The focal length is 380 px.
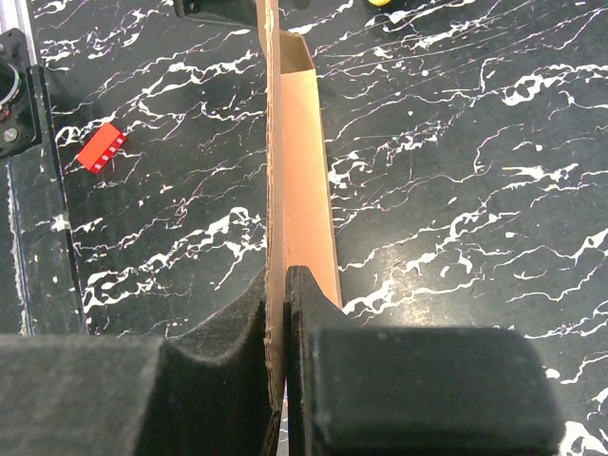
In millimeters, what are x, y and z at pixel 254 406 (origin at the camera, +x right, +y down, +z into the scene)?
(-12, 40, 86)

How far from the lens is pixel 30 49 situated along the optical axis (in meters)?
0.526

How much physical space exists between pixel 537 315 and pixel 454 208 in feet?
0.385

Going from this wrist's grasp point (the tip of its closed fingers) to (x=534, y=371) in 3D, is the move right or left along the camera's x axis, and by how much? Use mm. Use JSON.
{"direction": "right", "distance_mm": 28}

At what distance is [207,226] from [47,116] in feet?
0.957

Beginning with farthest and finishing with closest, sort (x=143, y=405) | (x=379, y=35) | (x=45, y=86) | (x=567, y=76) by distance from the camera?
(x=45, y=86) → (x=379, y=35) → (x=567, y=76) → (x=143, y=405)

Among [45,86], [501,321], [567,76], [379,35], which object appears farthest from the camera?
[45,86]

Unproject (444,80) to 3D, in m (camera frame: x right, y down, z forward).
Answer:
(0.146, -0.158, 0.388)

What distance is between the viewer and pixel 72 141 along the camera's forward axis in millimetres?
474

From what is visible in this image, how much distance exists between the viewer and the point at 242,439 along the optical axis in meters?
0.075

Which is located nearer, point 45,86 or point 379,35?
point 379,35

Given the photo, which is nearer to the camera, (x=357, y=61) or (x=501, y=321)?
(x=501, y=321)

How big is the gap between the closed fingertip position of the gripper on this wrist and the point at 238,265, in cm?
24.9

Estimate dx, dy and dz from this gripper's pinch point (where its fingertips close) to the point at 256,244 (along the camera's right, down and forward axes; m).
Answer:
(-0.042, -0.003, 0.241)

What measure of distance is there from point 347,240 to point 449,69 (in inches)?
8.29

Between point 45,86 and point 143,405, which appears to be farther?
point 45,86

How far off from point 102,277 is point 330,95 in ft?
1.075

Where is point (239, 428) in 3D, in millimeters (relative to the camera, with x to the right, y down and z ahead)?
(-12, 37, 70)

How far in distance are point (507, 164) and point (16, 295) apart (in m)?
0.561

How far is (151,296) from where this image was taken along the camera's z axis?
0.403 metres

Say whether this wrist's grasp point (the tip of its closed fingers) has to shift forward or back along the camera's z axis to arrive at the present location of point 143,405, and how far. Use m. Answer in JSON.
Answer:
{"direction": "back", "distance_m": 0.115}

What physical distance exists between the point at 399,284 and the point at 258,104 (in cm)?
25.4

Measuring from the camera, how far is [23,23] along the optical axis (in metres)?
0.542

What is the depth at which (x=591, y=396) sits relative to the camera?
0.301 metres

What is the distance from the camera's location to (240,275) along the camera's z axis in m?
0.387

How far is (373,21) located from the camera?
42.1 centimetres

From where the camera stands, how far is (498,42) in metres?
0.385
